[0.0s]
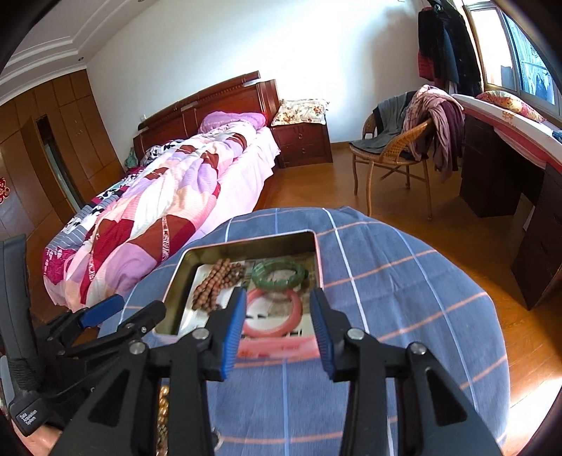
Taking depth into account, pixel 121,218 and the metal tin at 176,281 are 72.4 cm apart.
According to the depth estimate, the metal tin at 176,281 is 27.9 cm from the camera.
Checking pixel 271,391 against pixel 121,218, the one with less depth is pixel 271,391.
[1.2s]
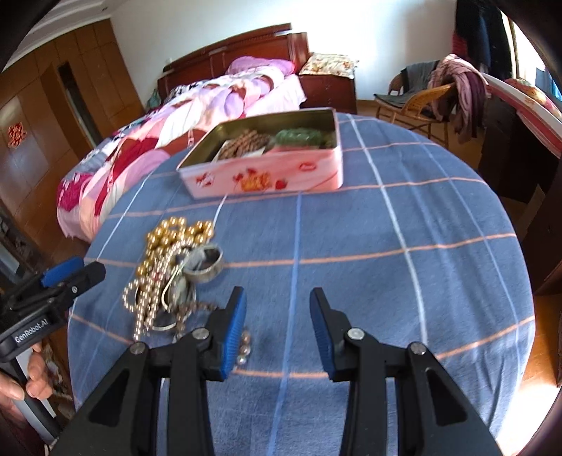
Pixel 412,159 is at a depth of 22.0 cm.
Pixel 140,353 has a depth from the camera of 6.1 cm.
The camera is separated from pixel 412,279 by 13.5 cm.
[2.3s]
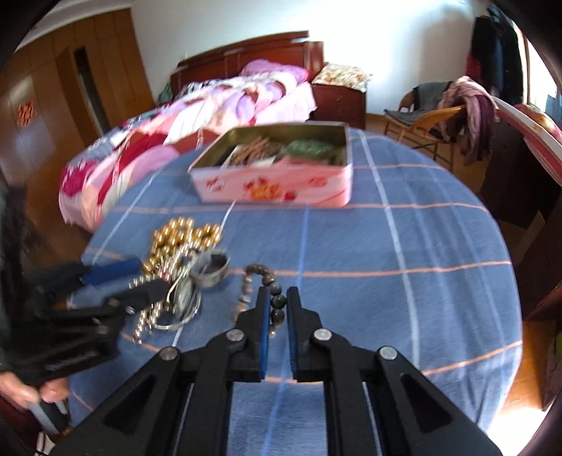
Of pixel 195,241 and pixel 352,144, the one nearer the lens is pixel 195,241.
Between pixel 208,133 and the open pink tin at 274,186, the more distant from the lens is pixel 208,133.
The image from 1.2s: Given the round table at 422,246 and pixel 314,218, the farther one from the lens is pixel 314,218.
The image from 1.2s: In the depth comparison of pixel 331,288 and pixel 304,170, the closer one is pixel 331,288.
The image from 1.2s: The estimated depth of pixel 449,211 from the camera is 16.0 cm.
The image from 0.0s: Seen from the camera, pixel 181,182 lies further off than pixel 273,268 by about 53.9 cm.
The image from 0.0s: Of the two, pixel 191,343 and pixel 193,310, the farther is pixel 193,310.
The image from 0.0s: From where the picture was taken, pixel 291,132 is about 184.7 cm away.
